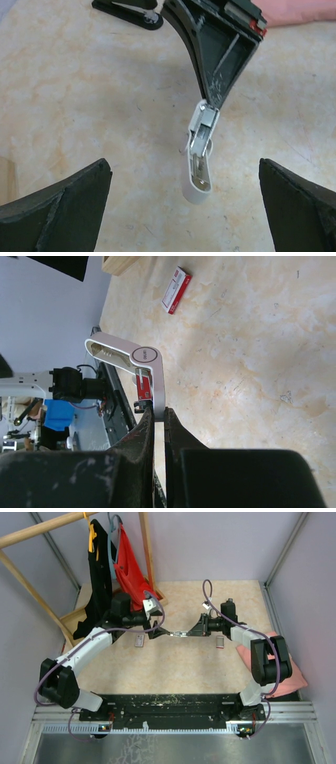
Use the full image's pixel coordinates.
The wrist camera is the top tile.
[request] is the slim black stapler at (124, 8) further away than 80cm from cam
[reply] nope
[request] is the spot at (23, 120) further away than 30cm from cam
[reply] yep
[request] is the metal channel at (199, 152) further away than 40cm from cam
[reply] nope
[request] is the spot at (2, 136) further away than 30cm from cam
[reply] yep
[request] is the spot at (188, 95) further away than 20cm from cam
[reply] yep
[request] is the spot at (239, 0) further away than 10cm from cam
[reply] yep
